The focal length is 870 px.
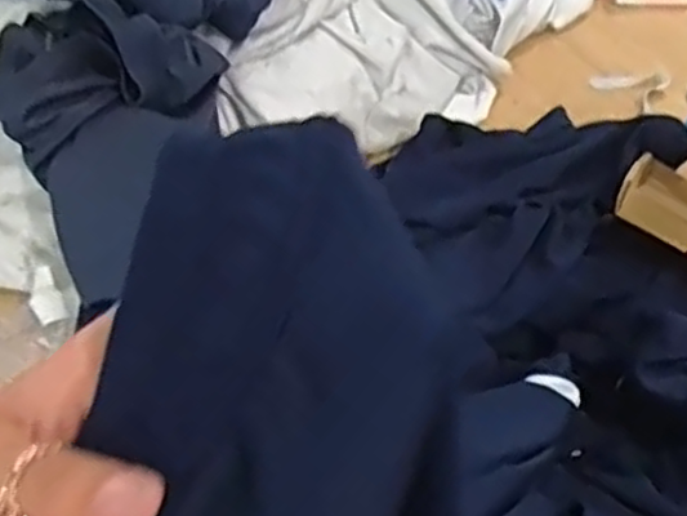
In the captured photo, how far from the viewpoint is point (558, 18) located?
1.22 meters

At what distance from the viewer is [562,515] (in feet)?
1.93

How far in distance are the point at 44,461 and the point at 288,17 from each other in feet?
2.90

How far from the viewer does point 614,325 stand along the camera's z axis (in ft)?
2.38

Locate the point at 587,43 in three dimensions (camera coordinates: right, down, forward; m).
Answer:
(0.347, -0.307, 1.213)

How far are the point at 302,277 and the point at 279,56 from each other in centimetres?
85.0

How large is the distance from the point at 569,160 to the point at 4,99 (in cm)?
57.8

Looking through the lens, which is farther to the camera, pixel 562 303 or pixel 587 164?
pixel 587 164

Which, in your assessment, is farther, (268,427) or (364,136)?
(364,136)

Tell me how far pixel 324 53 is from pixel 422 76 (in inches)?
4.99

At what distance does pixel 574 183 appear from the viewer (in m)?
0.87

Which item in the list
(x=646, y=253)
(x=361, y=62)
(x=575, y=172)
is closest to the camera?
(x=646, y=253)

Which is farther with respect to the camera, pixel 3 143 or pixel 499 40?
pixel 499 40

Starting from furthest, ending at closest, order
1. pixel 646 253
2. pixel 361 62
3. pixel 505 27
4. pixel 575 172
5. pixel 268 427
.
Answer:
1. pixel 505 27
2. pixel 361 62
3. pixel 575 172
4. pixel 646 253
5. pixel 268 427

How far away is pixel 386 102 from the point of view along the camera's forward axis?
1.03m

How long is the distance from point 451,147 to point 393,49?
22.5 centimetres

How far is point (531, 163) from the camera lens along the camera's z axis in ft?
2.84

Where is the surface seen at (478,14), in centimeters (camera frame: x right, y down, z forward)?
(17.6, -31.6, 111.7)

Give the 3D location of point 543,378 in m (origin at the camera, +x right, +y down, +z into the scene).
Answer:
(0.157, 0.095, 0.671)

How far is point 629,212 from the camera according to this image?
71.0 cm

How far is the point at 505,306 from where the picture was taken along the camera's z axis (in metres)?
0.75

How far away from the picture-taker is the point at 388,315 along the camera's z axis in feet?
0.65

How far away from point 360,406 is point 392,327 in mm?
19
